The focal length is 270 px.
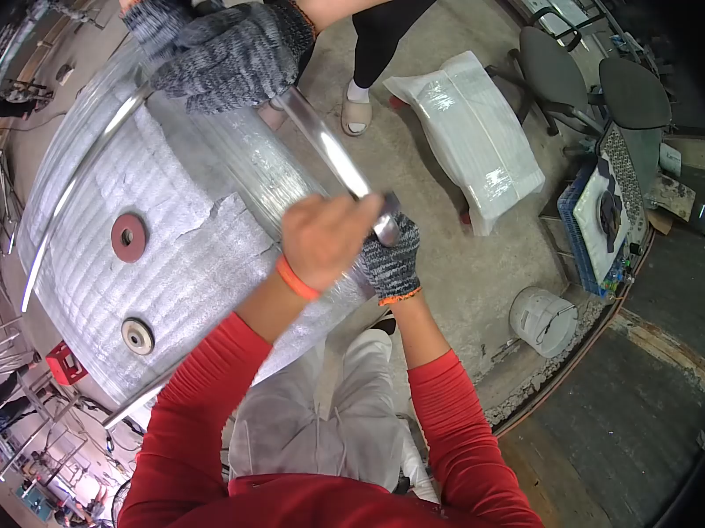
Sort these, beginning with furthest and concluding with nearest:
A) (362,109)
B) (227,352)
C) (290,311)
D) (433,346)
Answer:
(362,109) → (433,346) → (290,311) → (227,352)

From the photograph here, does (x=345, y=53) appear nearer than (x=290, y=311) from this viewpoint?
No

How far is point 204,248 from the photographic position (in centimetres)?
35.0

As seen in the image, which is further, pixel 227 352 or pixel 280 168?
pixel 280 168

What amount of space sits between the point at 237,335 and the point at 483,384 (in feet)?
5.27

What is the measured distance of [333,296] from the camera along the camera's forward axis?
15.79 inches

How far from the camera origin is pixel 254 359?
276 mm

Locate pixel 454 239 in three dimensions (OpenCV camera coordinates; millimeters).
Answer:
(482, -118, 1207)

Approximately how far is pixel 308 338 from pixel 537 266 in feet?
4.71

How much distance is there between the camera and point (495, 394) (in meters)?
1.29

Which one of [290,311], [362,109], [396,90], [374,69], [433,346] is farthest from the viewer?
[362,109]

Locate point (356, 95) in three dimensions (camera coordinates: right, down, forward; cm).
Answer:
(3.1, -68.1, 93.9)

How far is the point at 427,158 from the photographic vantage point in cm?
108.0

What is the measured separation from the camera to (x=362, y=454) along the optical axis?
476mm

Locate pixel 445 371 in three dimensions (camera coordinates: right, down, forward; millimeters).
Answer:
(121, 135, 313)

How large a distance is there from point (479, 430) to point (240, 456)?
43.8cm

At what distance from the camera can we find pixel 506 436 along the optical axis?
1170 millimetres

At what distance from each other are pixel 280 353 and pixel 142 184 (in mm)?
353

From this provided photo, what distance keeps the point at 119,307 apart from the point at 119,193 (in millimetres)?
207

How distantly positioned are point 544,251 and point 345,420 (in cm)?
140.0

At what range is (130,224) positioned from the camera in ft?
1.06

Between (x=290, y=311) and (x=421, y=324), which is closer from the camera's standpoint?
(x=290, y=311)

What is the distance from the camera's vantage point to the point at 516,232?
4.057 feet
